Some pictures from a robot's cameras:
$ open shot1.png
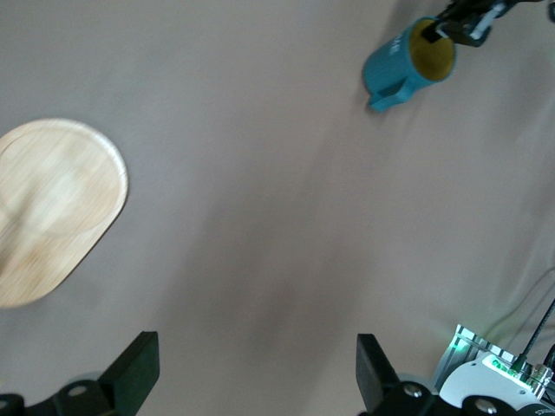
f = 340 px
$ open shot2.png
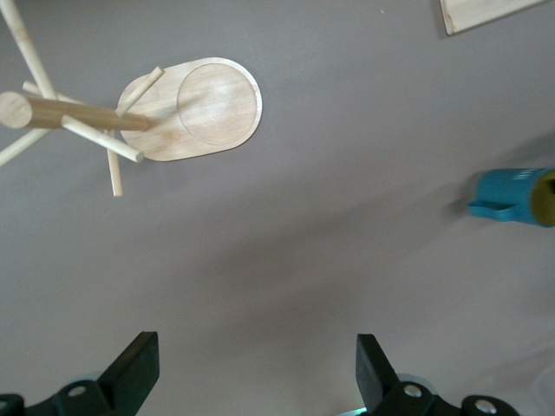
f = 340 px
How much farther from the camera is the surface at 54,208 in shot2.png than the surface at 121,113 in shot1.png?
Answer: 5.4 inches
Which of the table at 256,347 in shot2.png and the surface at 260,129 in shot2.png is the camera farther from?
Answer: The table at 256,347 in shot2.png
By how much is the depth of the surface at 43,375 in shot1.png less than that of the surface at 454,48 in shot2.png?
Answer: 5.7 inches
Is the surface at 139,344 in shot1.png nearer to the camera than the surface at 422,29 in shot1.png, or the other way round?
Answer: The surface at 139,344 in shot1.png
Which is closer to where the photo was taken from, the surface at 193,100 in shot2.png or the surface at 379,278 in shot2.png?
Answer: The surface at 193,100 in shot2.png
